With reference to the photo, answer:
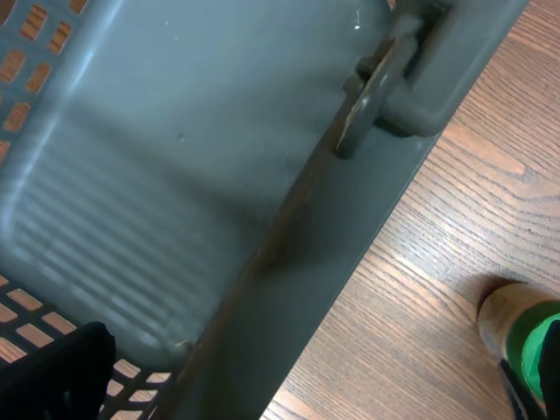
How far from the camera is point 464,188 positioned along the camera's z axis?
1.024ft

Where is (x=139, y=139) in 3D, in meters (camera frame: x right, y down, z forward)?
(-0.120, -0.061, 0.336)

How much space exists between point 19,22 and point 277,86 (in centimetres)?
18.9

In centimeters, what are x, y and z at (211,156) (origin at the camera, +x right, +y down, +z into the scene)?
(-5.7, -4.5, 32.7)

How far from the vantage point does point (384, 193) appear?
8.1 cm

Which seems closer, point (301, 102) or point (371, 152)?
point (371, 152)

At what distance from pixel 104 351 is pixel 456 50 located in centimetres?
10.3

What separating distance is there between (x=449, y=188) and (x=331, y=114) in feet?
0.39

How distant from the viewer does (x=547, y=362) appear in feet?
0.29

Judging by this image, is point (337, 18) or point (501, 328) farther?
point (337, 18)

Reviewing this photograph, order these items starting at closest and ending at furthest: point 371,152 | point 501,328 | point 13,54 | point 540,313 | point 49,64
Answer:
1. point 371,152
2. point 540,313
3. point 501,328
4. point 13,54
5. point 49,64

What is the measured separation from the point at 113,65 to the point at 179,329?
23.5 cm

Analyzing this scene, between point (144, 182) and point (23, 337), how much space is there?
0.15 metres

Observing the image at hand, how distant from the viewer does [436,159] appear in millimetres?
316

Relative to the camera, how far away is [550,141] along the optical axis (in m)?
0.30

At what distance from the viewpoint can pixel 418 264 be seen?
1.054ft

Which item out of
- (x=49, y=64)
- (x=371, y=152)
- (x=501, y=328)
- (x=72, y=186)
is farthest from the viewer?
(x=72, y=186)

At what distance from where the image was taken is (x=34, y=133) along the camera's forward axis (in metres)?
0.34

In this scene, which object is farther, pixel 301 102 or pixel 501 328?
pixel 301 102

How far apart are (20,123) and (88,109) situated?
0.170 ft

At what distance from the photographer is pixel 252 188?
0.32 m

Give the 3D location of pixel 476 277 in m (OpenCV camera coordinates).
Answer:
(0.170, 0.058, 0.312)

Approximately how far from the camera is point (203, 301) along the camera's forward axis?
338 mm
